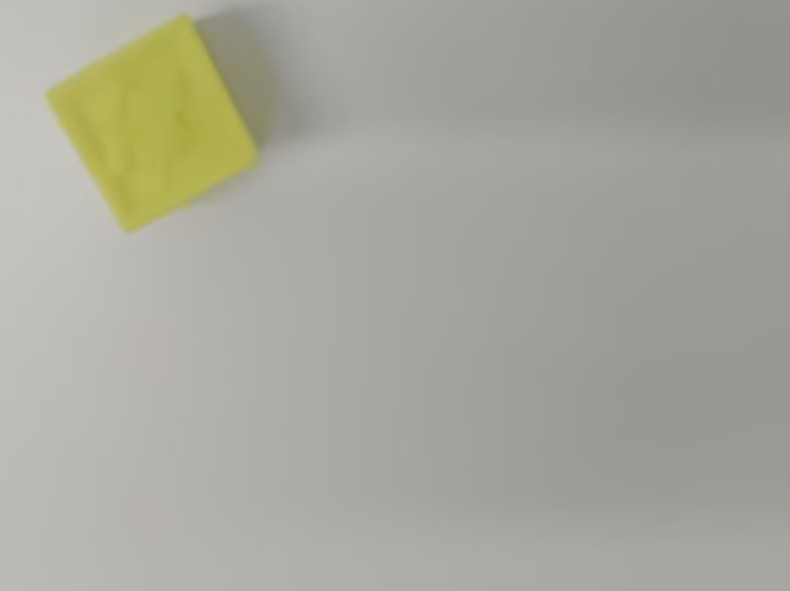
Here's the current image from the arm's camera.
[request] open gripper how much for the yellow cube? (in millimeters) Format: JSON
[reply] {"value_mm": 55}
